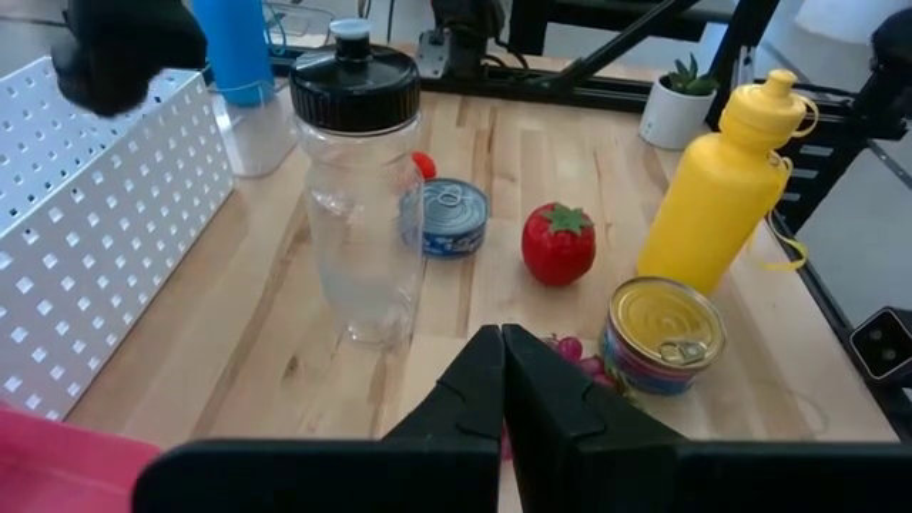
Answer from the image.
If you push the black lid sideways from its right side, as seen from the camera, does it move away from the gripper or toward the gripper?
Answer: away from the gripper
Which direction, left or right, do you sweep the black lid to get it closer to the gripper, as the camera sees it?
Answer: right
